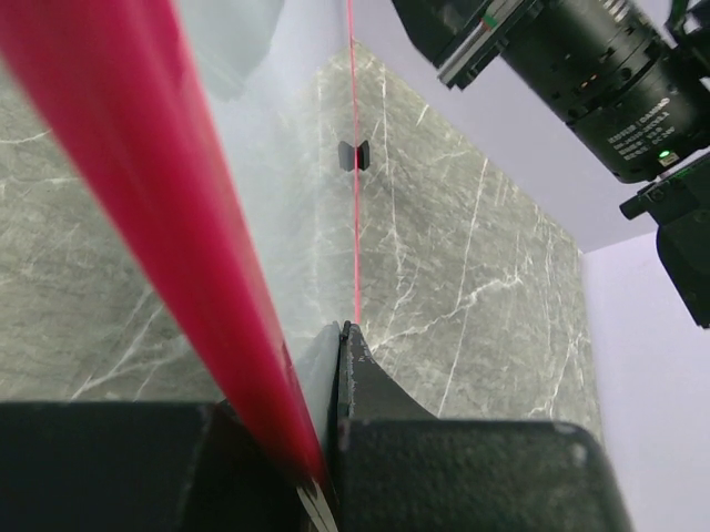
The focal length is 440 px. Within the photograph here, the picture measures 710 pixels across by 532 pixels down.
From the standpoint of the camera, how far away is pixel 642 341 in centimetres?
77.4

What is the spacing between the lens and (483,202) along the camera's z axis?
0.661 meters

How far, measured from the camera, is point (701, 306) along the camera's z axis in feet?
0.710

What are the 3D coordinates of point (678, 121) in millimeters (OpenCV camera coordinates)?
(159, -72, 210)

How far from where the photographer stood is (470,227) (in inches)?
24.22

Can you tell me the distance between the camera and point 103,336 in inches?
10.63

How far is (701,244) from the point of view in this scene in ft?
0.675

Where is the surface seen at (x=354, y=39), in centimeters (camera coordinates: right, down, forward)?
(0.1, -29.6, 55.5)

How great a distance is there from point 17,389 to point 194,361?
10.0 cm

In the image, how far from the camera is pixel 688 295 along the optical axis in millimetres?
218

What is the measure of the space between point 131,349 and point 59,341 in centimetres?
4.0

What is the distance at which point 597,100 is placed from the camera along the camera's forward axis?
0.213 m

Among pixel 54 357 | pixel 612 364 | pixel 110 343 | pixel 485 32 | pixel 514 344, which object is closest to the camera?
pixel 485 32

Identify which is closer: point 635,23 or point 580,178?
point 635,23

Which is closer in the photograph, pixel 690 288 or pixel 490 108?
pixel 690 288

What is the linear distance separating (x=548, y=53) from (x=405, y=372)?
317 mm

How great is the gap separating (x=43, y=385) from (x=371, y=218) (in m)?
0.324

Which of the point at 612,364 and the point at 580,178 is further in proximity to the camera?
the point at 612,364

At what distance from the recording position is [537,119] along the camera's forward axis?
63.8 centimetres

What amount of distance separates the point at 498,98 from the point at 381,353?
41.8cm

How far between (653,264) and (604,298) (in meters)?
0.107

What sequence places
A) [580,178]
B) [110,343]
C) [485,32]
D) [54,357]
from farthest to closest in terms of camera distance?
[580,178], [110,343], [54,357], [485,32]

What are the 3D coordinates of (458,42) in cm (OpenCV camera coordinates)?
(5.0, -10.7, 20.3)
